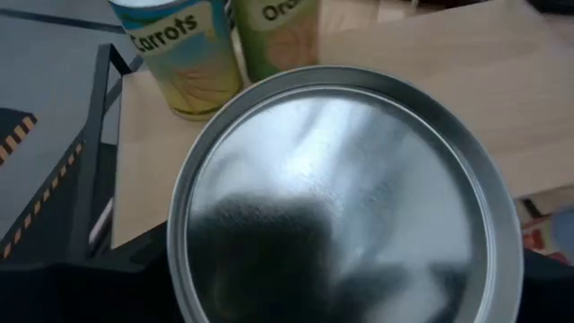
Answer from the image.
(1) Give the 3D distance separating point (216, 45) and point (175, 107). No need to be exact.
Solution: 3 inches
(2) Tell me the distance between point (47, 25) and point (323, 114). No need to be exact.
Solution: 111 inches
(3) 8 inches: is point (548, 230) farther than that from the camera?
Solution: yep
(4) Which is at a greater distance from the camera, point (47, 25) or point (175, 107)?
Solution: point (47, 25)
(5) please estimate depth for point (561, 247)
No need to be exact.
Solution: 10 inches
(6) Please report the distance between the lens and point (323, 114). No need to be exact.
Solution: 3 inches
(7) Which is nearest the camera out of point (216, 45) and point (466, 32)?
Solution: point (216, 45)
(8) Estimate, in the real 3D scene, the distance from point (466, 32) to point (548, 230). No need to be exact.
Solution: 8 inches
